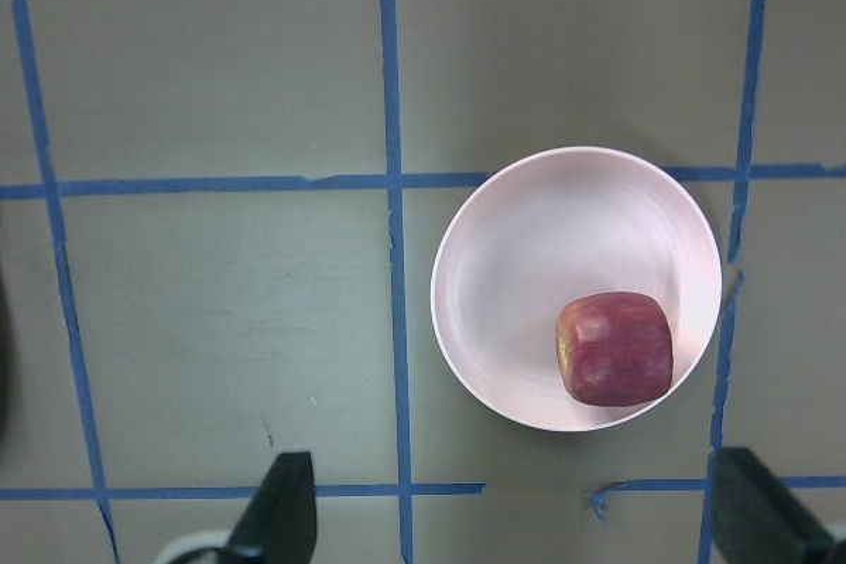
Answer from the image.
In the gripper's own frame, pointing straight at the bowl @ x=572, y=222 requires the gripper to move up.
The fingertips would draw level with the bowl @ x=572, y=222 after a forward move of 311 mm.
